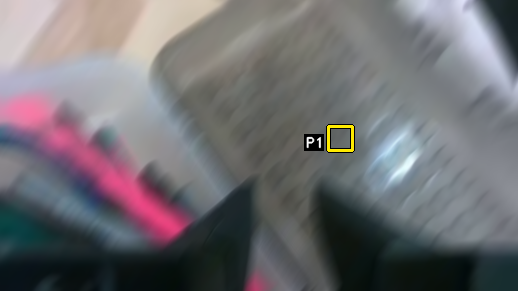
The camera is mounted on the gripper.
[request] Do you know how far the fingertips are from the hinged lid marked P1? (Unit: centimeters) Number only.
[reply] 8.6
